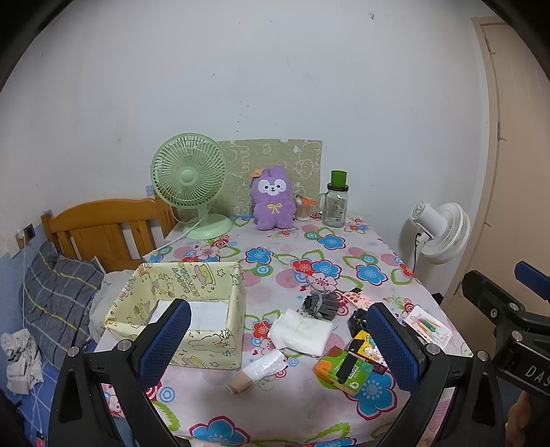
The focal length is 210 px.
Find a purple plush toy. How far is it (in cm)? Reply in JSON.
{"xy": [272, 188], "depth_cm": 66.9}
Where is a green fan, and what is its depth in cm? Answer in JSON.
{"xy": [189, 165], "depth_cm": 48.6}
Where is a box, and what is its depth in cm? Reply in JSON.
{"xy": [356, 371], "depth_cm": 23.5}
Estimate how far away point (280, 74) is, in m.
0.56
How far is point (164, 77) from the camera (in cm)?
50.9
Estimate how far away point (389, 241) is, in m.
0.92
